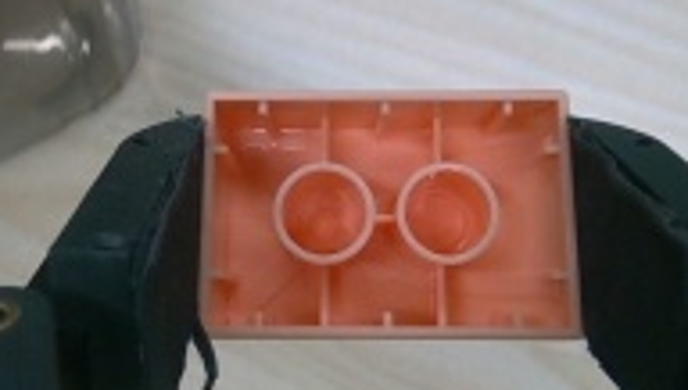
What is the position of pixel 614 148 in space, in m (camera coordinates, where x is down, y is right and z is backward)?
(-0.005, 0.031, -0.089)

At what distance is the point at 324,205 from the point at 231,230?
1.2cm

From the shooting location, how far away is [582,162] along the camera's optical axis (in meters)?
0.091

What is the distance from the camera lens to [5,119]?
0.221m

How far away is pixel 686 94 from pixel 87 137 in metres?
0.182

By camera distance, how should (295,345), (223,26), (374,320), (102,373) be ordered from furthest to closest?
1. (223,26)
2. (295,345)
3. (374,320)
4. (102,373)

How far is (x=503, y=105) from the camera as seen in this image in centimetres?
9.5

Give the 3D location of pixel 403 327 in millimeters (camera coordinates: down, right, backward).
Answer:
(15, 7, -91)

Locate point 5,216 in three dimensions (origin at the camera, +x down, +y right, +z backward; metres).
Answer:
(0.006, -0.095, -0.217)

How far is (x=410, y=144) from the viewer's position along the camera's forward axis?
96 millimetres

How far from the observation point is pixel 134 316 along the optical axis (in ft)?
0.226

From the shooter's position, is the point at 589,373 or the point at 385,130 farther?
the point at 589,373

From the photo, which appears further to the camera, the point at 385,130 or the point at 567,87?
the point at 567,87

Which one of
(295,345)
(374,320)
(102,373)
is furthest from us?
(295,345)

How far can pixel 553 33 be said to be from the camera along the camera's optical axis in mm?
245

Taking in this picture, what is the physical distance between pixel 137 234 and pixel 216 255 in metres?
0.022

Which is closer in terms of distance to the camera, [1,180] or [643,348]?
[643,348]

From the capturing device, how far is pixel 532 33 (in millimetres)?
244

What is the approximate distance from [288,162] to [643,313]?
0.140ft

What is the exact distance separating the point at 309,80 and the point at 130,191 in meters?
0.159

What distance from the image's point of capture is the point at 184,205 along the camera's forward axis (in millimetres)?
85

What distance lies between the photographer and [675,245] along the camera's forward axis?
0.239 feet
